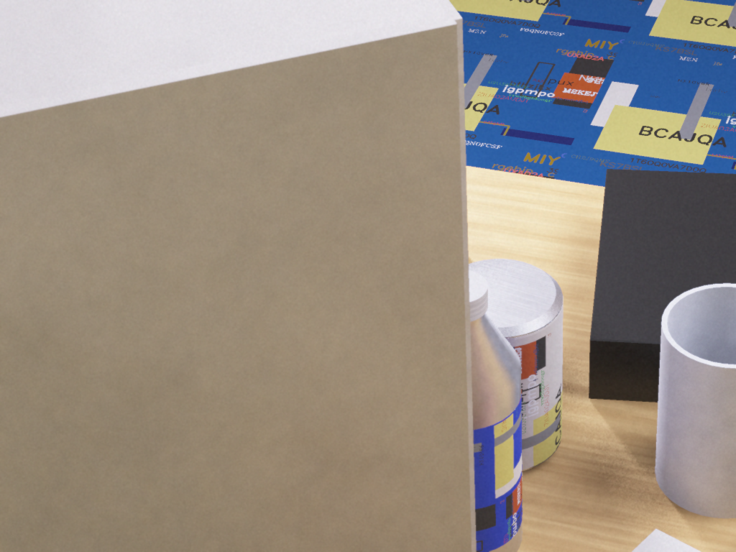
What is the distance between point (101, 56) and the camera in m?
0.732

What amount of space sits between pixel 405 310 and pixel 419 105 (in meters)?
0.093

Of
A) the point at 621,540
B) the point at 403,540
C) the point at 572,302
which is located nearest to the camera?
the point at 403,540

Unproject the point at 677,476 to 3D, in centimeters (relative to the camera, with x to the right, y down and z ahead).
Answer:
(17.7, 11.5, 116.4)

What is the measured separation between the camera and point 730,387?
1.108 metres

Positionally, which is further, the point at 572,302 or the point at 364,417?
the point at 572,302

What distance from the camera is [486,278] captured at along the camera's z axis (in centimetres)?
117.8

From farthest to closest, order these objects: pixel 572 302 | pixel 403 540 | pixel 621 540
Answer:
1. pixel 572 302
2. pixel 621 540
3. pixel 403 540

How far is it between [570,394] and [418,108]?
0.537m

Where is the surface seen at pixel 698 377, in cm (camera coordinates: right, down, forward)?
(18.1, 5.6, 111.2)

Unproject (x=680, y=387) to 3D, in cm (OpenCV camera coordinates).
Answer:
(17.3, 6.2, 112.7)

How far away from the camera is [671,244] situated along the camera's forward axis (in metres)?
1.304

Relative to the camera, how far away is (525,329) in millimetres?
1141

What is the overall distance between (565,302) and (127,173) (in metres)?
0.648

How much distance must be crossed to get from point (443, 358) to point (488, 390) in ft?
0.808

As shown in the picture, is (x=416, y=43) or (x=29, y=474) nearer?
(x=416, y=43)

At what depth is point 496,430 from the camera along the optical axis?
1.083 m

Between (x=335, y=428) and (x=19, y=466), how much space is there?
129 mm

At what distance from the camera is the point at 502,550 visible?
113.7cm

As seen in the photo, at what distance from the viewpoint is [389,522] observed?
2.846 ft

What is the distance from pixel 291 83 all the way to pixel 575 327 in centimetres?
61.6

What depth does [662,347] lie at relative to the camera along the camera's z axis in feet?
3.726

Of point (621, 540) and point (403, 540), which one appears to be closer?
point (403, 540)
